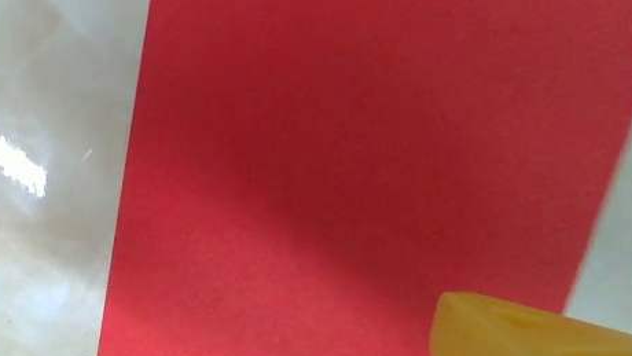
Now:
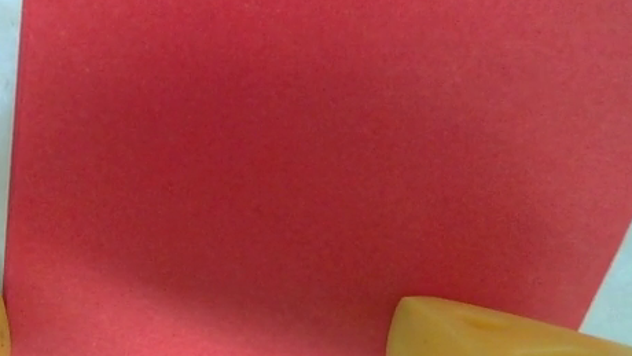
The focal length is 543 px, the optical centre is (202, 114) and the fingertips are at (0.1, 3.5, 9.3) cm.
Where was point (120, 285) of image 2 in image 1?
[205, 266]
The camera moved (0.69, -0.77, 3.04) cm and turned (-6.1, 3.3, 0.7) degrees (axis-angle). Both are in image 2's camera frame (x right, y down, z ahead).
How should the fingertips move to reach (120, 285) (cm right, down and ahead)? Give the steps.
In image 1: (205, 266)
Lens distortion: small
Corrected for the turn = (205, 266) rotated by (6.1, -3.3, -0.7) degrees = (175, 206)
Parallax in y = 206 - 285 = -79 px
Pixels from centre = 206 - 114 = 92 px
Depth = (focal length * move down - pixels from centre * move ahead) / parallax = (543 * (-0.77) - 92 * 3.04) / (-79) = (-418.11 - 279.68) / (-79) = -697.79 / (-79) = 8.8 cm
Right of the camera = (x - centre x) * depth / focal length = (120 - 202) * 8.8 / 543 = -1.3 cm
Down from the camera = (y - centre y) * depth / focal length = (285 - 114) * 8.8 / 543 = 2.8 cm
From the fingertips = (right, down, depth) - fingertips = (-1.3, 2.8, 8.8) - (0.1, 3.5, 9.3) = (-1.4, -0.7, -0.5) cm
Between the fingers? yes
